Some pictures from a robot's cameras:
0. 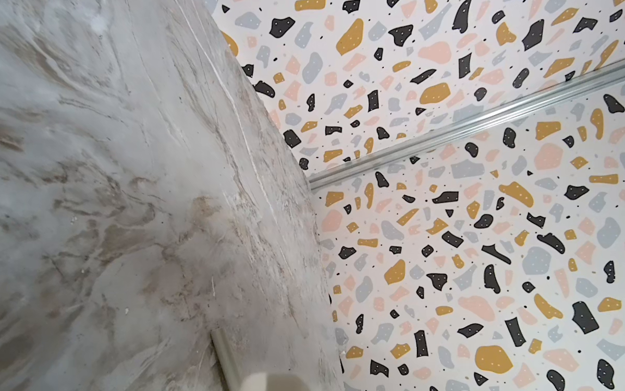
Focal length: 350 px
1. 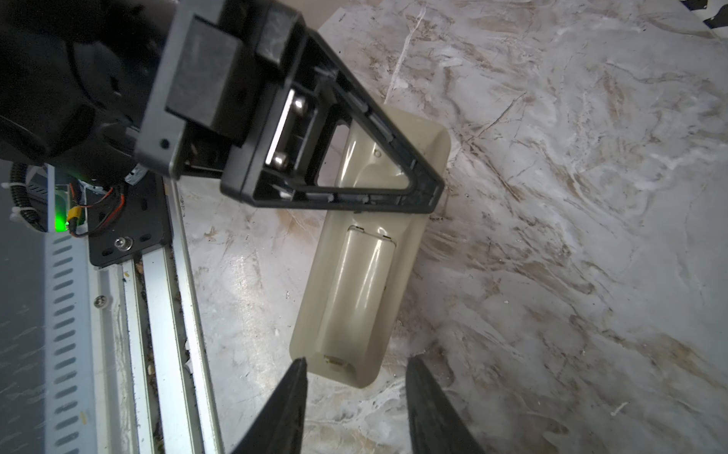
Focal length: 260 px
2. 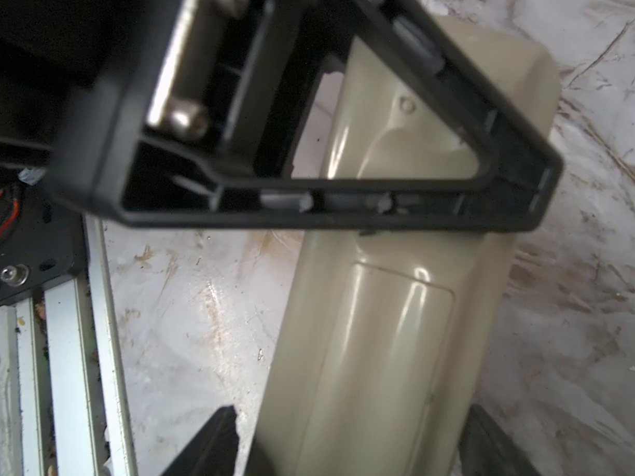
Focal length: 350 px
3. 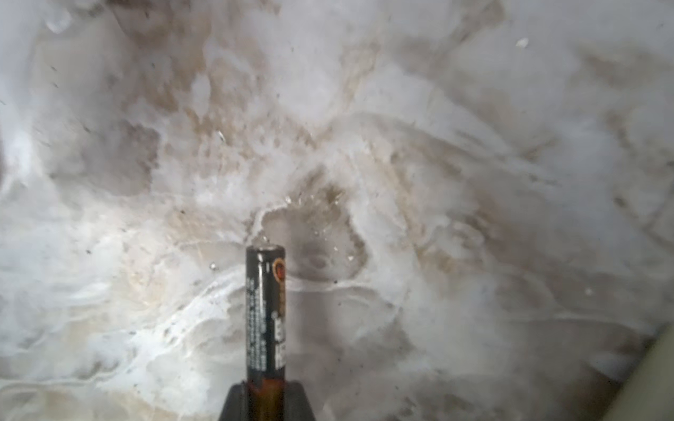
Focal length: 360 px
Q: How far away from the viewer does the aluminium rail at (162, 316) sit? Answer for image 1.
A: Looks like 231 millimetres.
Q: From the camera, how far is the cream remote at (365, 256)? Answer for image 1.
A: I'd say 121 millimetres.
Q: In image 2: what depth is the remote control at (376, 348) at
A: Its depth is about 74 millimetres.
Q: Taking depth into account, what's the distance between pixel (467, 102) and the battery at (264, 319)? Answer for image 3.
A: Around 90 millimetres, point to point.
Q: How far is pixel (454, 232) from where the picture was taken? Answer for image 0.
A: That's 831 millimetres.
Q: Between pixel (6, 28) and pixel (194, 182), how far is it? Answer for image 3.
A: roughly 82 millimetres
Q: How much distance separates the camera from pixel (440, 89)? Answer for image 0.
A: It's 813 millimetres away.
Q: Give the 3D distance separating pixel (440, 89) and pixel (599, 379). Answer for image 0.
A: 610 millimetres or so.
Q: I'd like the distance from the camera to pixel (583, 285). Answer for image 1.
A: Around 248 millimetres.
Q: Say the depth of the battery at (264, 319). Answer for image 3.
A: It's 91 millimetres away.
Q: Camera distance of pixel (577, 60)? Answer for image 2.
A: 227 millimetres, roughly.
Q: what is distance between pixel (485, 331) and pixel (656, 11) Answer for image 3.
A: I'd say 108 millimetres.
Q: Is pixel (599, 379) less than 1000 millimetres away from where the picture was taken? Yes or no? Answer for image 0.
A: yes
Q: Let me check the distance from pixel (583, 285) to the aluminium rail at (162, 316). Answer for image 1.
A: Roughly 392 millimetres.
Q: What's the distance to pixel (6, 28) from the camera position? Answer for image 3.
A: 99 millimetres.
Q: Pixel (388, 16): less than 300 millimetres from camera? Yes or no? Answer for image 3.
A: yes
